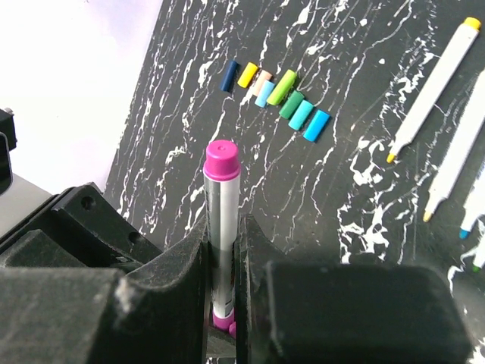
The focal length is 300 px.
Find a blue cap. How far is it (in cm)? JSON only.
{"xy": [320, 117], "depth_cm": 28.8}
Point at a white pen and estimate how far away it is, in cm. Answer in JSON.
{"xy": [472, 119], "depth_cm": 19.9}
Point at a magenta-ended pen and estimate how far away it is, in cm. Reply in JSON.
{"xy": [221, 166], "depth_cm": 8.7}
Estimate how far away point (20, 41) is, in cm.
54.2
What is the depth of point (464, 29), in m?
0.209
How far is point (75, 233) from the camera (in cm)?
16.4
